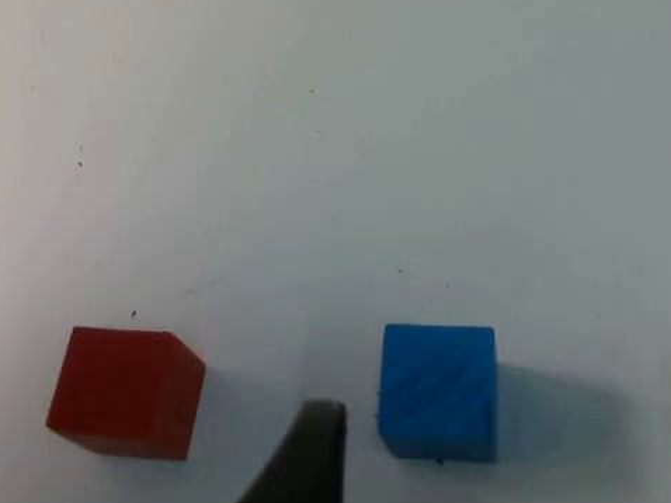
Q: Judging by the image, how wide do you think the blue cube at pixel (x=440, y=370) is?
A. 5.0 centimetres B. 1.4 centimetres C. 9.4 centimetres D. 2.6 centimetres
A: A
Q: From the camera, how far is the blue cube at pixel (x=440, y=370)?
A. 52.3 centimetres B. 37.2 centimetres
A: B
